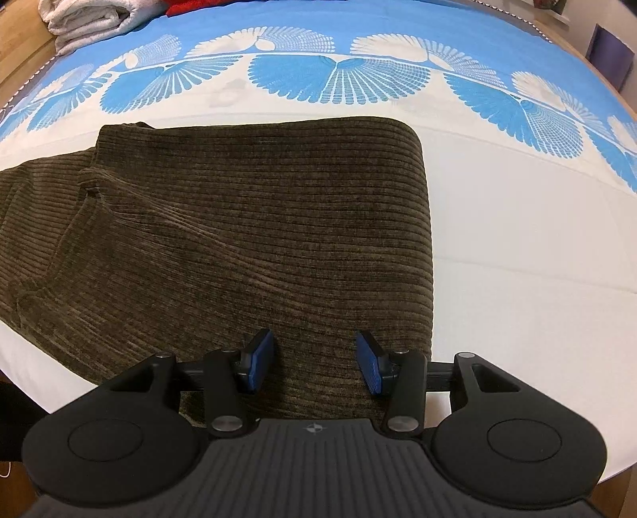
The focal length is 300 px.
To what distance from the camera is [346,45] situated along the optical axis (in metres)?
0.40

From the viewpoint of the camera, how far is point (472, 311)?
0.20 meters

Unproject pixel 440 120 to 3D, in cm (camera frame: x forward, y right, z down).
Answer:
(30.1, 14.6, -17.4)

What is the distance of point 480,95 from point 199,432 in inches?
19.14

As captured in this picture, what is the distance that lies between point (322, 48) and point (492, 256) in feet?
1.39

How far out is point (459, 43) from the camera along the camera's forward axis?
44.2cm

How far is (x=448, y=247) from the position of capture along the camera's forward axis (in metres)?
0.22

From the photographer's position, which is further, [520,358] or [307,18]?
[307,18]

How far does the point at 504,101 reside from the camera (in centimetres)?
33.6

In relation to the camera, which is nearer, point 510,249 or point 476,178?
point 510,249

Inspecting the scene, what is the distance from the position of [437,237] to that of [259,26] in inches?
23.00

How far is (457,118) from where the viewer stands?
1.000 ft

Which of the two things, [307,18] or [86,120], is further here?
[307,18]

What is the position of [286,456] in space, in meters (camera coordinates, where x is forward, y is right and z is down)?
(0.049, -0.006, 0.037)

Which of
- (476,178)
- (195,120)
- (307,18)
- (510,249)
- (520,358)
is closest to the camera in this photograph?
(520,358)

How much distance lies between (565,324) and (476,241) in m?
0.11

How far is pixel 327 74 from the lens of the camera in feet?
1.16

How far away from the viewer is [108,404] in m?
0.05

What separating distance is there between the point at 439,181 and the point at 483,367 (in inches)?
8.34

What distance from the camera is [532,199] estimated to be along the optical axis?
0.803 ft

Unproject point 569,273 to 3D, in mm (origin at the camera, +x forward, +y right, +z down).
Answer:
(206, 239, 6)

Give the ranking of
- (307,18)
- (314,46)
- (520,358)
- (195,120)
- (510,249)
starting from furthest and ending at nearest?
(307,18) → (314,46) → (195,120) → (510,249) → (520,358)

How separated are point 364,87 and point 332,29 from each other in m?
0.26
